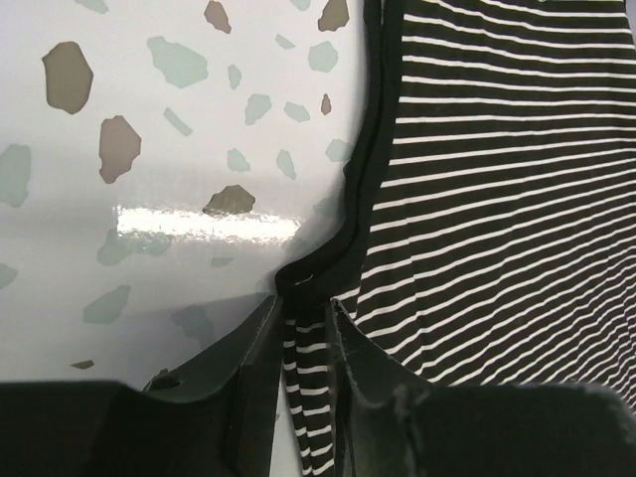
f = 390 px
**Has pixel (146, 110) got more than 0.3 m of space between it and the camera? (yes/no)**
No.

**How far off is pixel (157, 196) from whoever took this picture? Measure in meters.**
Approximately 0.127 m.

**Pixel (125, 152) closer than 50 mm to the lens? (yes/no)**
No.

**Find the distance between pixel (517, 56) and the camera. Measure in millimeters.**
Approximately 226 mm.

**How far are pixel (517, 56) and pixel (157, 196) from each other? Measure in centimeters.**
Approximately 21.7 cm.

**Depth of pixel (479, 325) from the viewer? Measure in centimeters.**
Approximately 22.1 cm.

